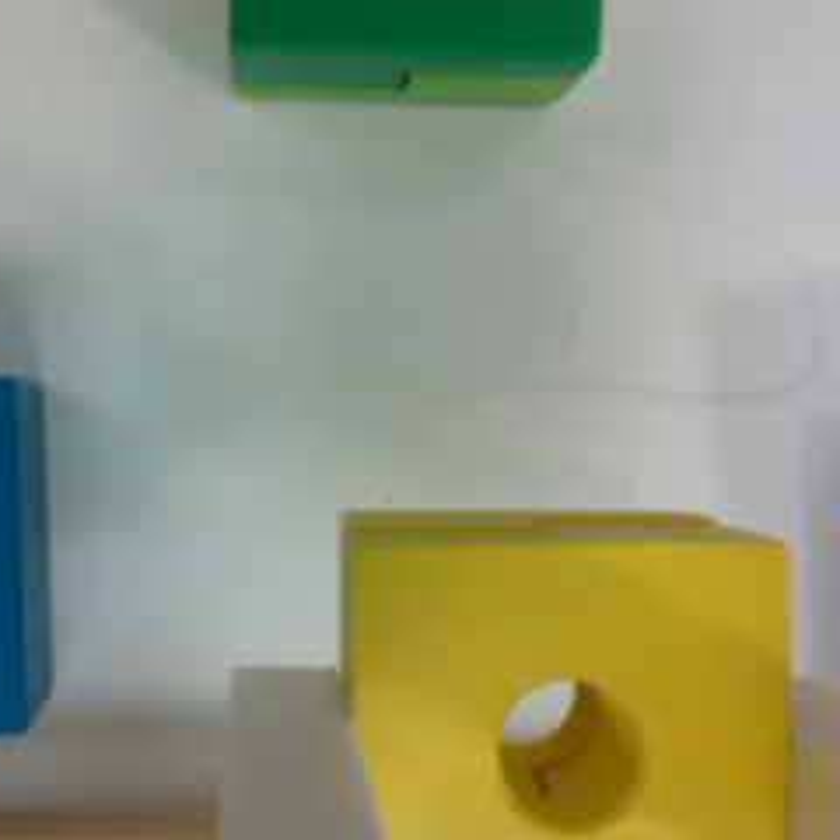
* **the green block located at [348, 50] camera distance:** 174 millimetres
